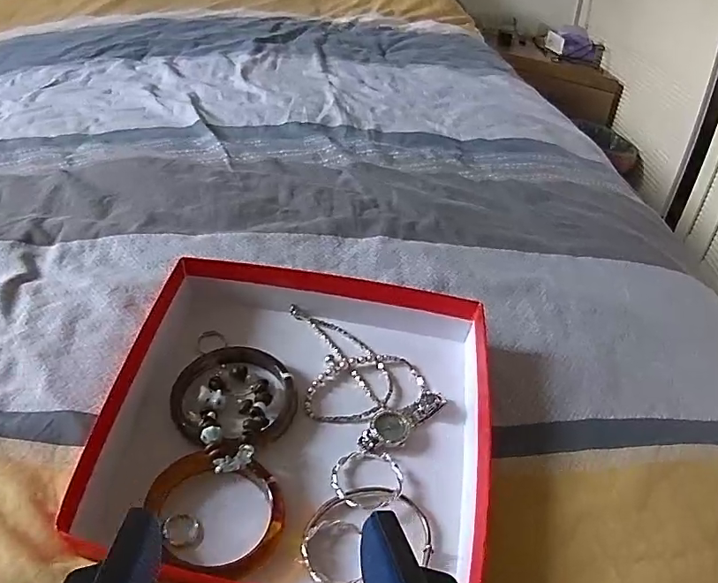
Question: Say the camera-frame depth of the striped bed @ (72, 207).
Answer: 46.4 cm

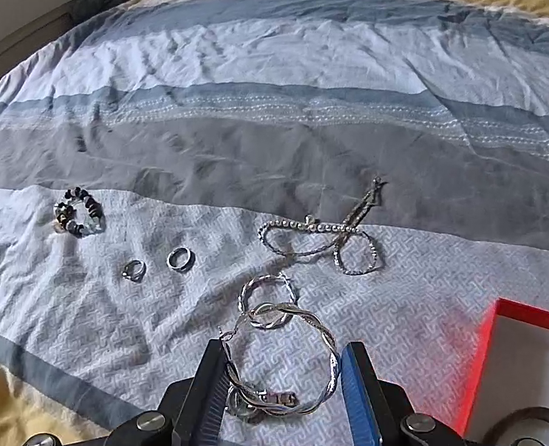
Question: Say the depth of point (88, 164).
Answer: 41.5 cm

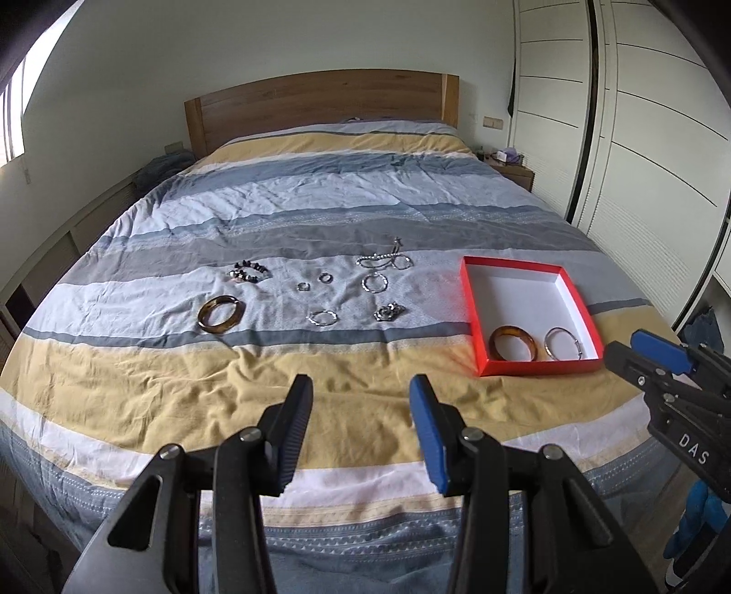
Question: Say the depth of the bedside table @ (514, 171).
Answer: 150.6 cm

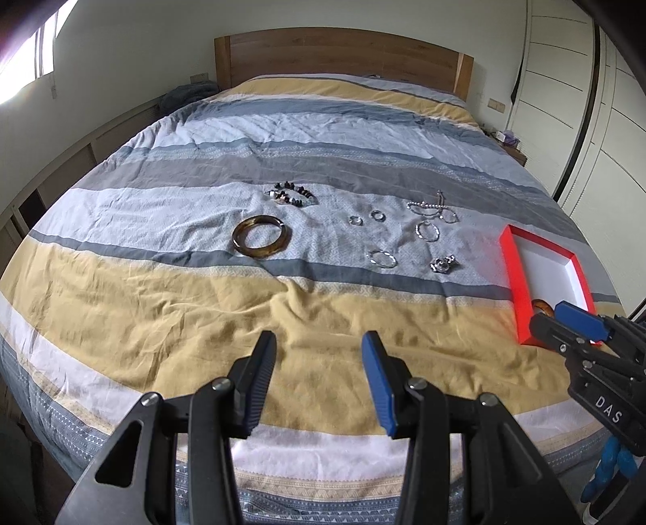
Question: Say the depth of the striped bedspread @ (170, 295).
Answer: 26.0 cm

